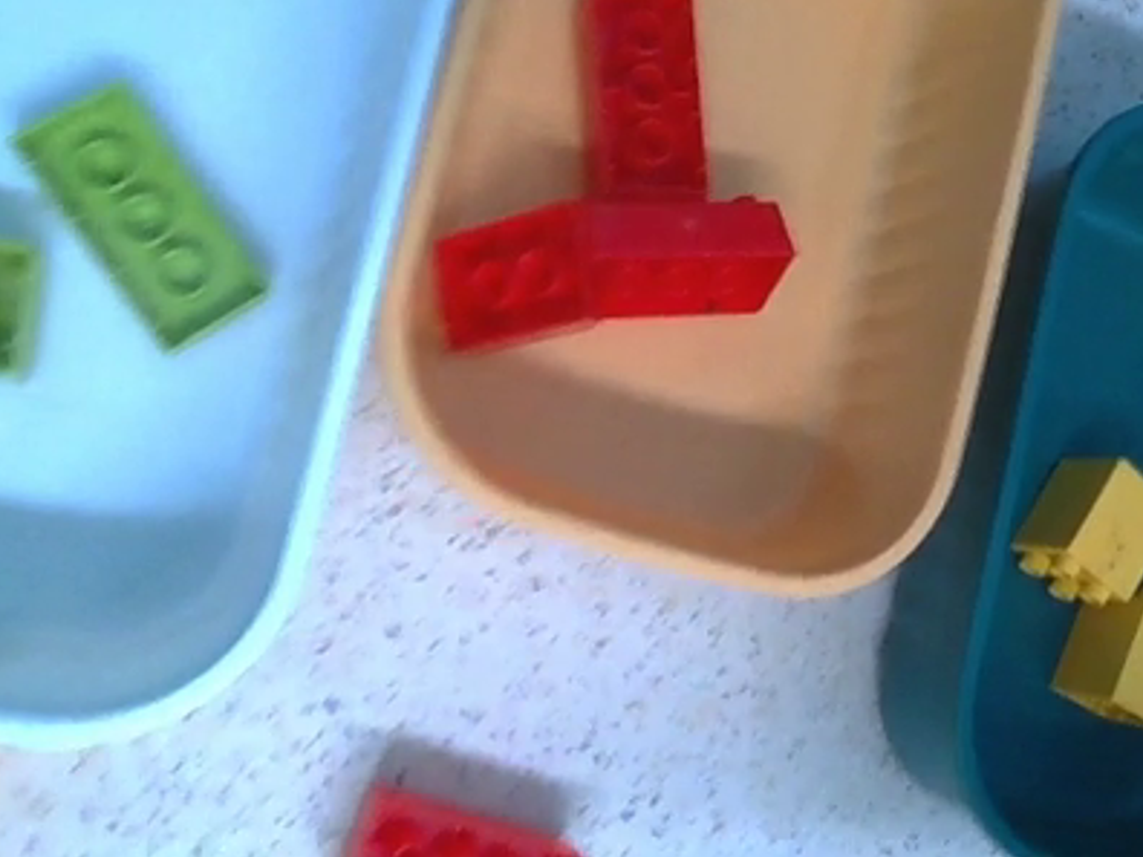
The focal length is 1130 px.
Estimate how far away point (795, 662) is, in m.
0.372
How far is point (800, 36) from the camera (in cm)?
36.9
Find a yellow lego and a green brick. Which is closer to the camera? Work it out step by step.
Yellow lego: at (1098, 529), depth ≈ 37.4 cm
Green brick: at (102, 154), depth ≈ 28.4 cm
Depths: 28.4 < 37.4
Closer: green brick
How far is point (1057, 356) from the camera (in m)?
0.408
